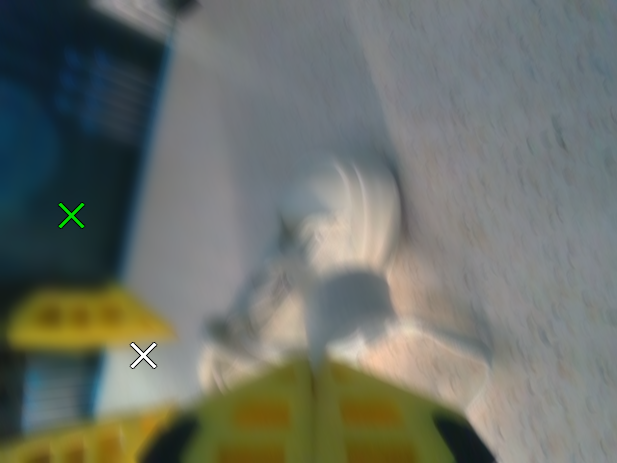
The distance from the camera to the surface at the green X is 62.4 cm.
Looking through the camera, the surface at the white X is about 51.9 cm away.
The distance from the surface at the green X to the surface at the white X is 28.0 cm.
